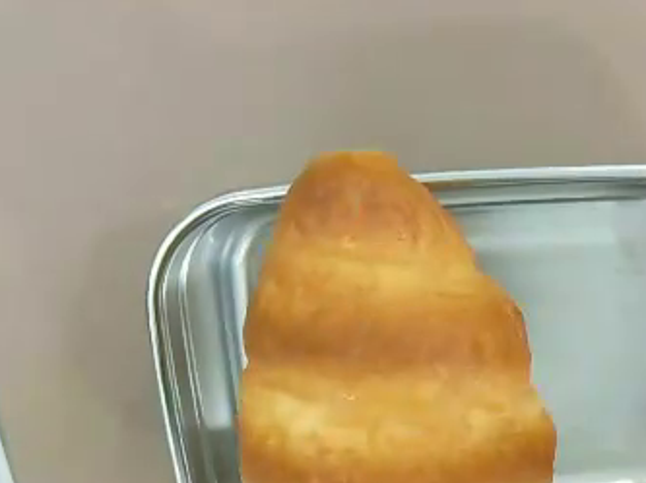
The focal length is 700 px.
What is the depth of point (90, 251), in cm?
22.4
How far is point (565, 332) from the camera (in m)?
0.231
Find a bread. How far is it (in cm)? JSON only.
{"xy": [392, 437], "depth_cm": 9.7}
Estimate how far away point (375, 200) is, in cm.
10.5
